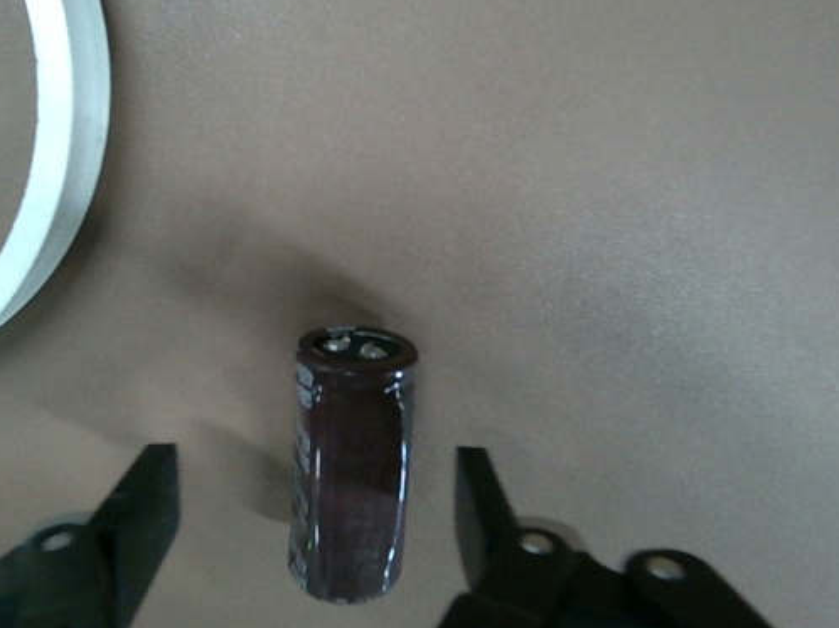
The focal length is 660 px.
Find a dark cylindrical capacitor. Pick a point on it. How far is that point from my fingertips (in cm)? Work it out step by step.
Where the fingertips would meet: pixel (314, 496), depth ≈ 16.4 cm
Dark cylindrical capacitor: pixel (352, 465), depth ≈ 14.8 cm
Ahead = object depth − fingertip depth = 14.8 − 16.4 = -1.6 cm
Right of the fingertips ≈ 1.0 cm
Down from the fingertips ≈ -1.3 cm
Straight-line distance = √(ahead² + right² + down²) = √((-1.6)² + 1.0² + (-1.3)²) = 2.3 cm
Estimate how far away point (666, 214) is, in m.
0.166
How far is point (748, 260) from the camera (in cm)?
16.9
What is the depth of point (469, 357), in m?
0.173
